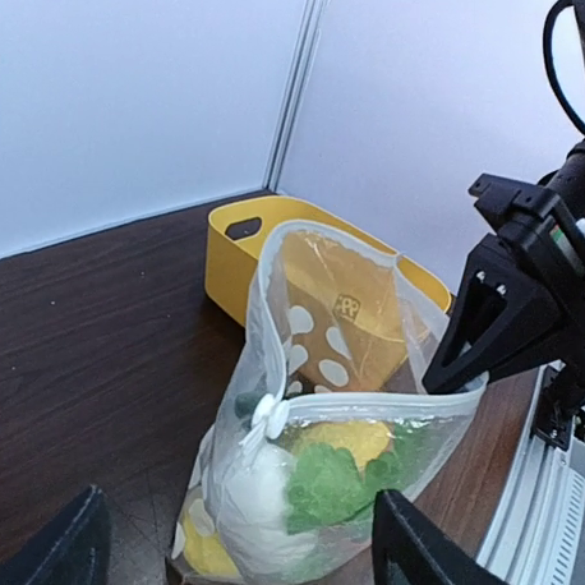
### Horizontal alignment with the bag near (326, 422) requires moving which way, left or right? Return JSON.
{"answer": "right"}

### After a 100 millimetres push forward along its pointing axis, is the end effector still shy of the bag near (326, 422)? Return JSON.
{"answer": false}

